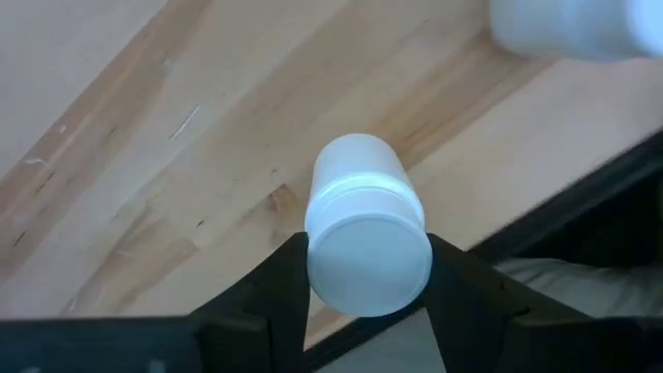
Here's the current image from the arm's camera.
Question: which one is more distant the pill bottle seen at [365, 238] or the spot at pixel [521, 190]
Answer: spot at pixel [521, 190]

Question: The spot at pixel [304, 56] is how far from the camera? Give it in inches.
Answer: 6

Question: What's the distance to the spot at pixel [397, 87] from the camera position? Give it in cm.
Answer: 16

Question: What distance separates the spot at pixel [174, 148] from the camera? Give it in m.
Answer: 0.17

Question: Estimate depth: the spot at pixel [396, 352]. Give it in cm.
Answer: 24

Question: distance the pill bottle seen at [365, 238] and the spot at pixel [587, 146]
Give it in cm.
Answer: 15

